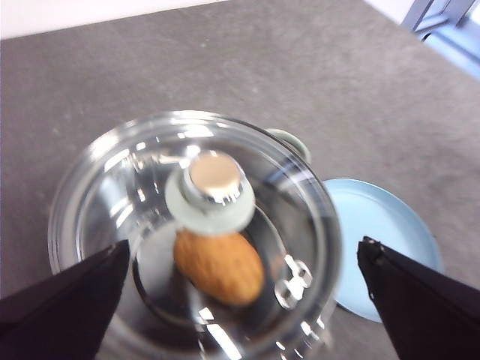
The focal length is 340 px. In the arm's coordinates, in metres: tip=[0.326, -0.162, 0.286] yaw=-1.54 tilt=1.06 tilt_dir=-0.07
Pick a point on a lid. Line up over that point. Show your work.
Lid: at (115, 195)
Going straight down, the gripper lands at: (210, 350)
Offset right in the picture ≈ -0.094 m
Offset up in the picture ≈ 0.125 m
Picture right, in the arm's axes = (cos(yaw), sin(yaw)) = (cos(-1.54), sin(-1.54)) = (0.031, -1.000)
Picture up, in the arm's axes = (-sin(yaw), cos(yaw)) = (1.000, 0.031)
Move = offset right × picture right + offset up × picture up = -0.094 × (0.031, -1.000) + 0.125 × (1.000, 0.031) = (0.122, 0.098) m
Goal = tip + move = (0.326, -0.162) + (0.122, 0.098) = (0.448, -0.064) m
Length of the move = √(0.122² + 0.098²) = 0.156 m
Lined up to begin with (within 0.02 m)? 0.156 ≥ 0.02, so no
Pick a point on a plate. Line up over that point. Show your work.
Plate: at (370, 211)
Going straight down, the gripper lands at: (210, 350)
Offset right in the picture ≈ 0.235 m
Offset up in the picture ≈ 0.223 m
Picture right, in the arm's axes = (cos(yaw), sin(yaw)) = (cos(-1.54), sin(-1.54)) = (0.031, -1.000)
Picture up, in the arm's axes = (-sin(yaw), cos(yaw)) = (1.000, 0.031)
Move = offset right × picture right + offset up × picture up = 0.235 × (0.031, -1.000) + 0.223 × (1.000, 0.031) = (0.230, -0.228) m
Goal = tip + move = (0.326, -0.162) + (0.230, -0.228) = (0.556, -0.390) m
Length of the move = √(0.230² + (-0.228)²) = 0.324 m
Lined up to begin with (within 0.02 m)? 0.324 ≥ 0.02, so no
